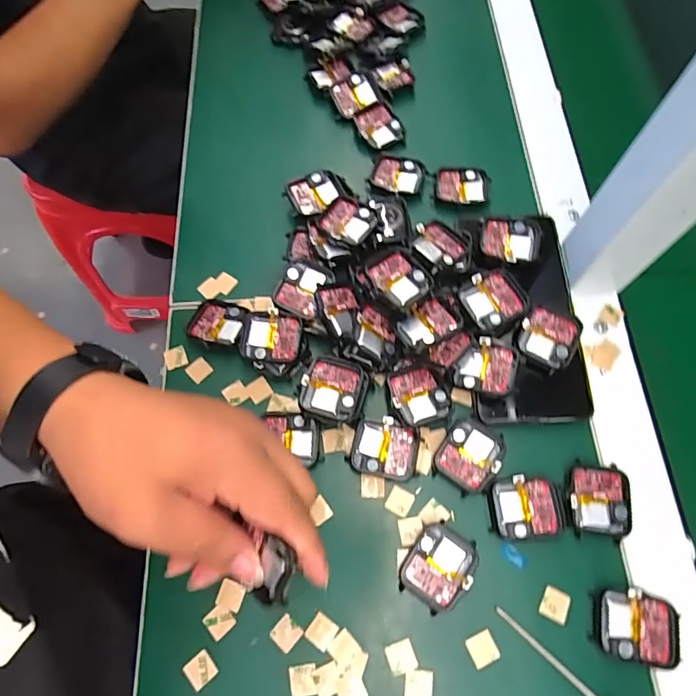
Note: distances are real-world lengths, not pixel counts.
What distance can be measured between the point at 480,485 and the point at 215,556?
169mm

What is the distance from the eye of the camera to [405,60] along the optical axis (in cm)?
43.4

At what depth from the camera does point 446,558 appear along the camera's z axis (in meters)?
0.29

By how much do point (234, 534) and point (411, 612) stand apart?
12.8cm

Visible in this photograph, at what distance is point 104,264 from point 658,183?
131.6 centimetres

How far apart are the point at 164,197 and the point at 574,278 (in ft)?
1.84

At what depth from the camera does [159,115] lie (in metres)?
0.60

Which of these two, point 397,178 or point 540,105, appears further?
point 540,105

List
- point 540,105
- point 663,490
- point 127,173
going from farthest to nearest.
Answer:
1. point 540,105
2. point 127,173
3. point 663,490

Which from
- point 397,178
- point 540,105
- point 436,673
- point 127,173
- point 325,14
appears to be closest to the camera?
point 436,673

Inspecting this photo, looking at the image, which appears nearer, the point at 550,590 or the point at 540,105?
the point at 550,590

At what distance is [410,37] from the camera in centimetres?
46.3

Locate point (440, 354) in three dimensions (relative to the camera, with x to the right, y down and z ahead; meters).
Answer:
(0.063, 0.004, 0.324)

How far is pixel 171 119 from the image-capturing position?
59.5 cm

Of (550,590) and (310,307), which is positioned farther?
(310,307)

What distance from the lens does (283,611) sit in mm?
289

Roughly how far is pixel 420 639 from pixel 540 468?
0.13 m

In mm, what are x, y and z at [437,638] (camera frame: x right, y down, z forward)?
(53, 172, 281)

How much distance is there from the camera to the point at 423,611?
28.5cm

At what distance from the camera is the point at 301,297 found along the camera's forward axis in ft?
1.14

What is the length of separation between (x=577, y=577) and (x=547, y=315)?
0.17 meters

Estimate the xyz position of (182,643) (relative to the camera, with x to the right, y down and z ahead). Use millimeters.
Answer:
(-99, 177, 283)

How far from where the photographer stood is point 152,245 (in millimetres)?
905
